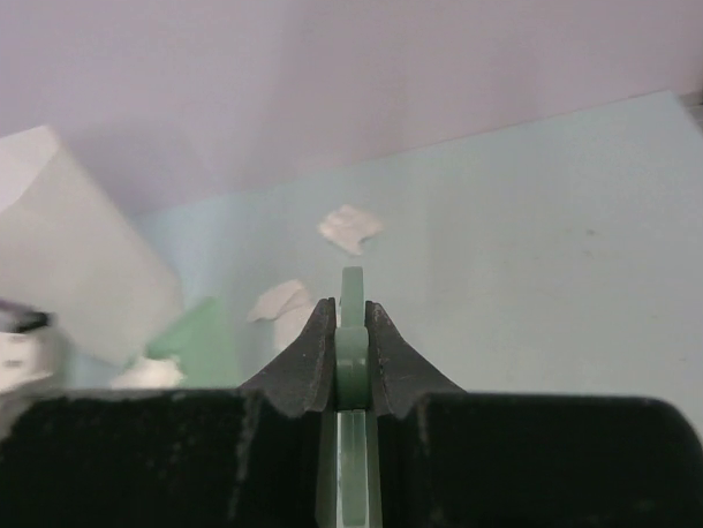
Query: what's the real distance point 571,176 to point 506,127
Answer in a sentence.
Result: From point 571,176 to point 506,127 it is 14.8 cm.
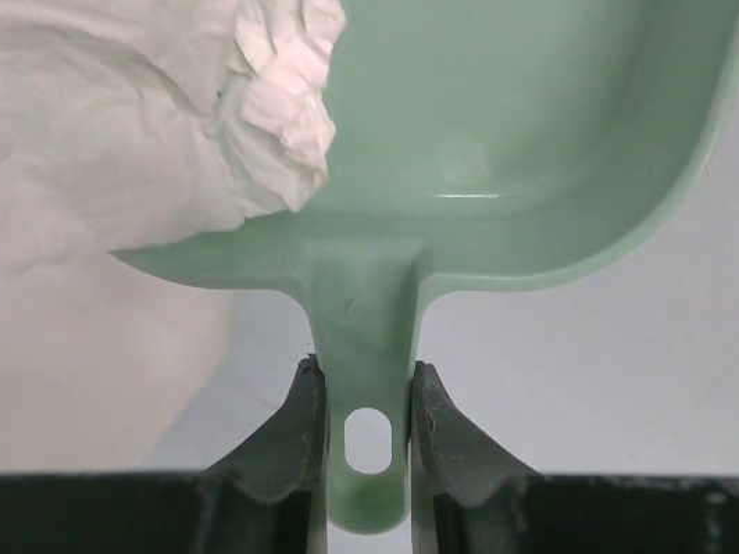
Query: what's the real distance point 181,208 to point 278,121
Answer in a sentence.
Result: From point 181,208 to point 278,121 it is 3.0 cm.
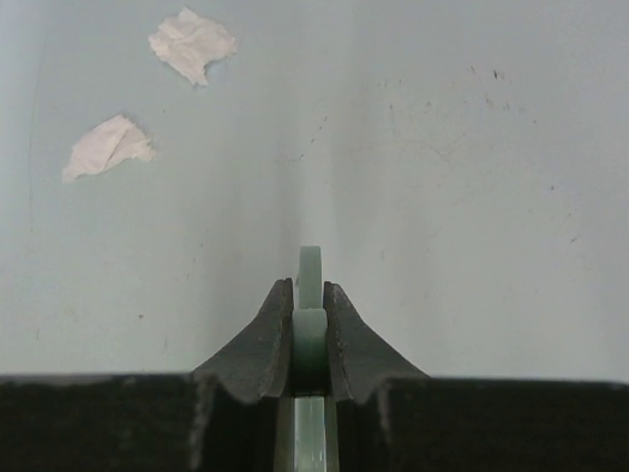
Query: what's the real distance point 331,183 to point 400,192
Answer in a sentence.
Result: From point 331,183 to point 400,192 it is 6.4 cm.
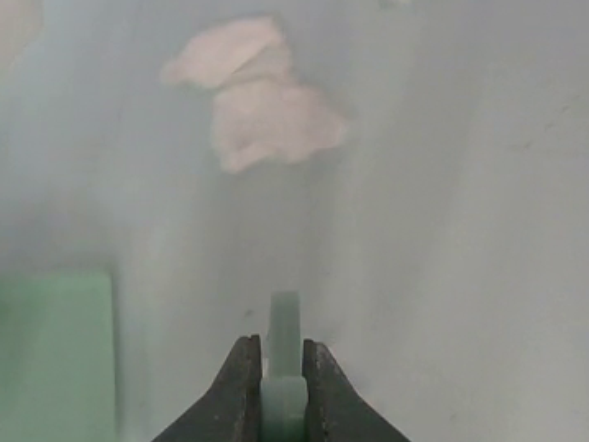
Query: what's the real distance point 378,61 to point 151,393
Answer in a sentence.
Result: From point 378,61 to point 151,393 it is 27.5 cm.
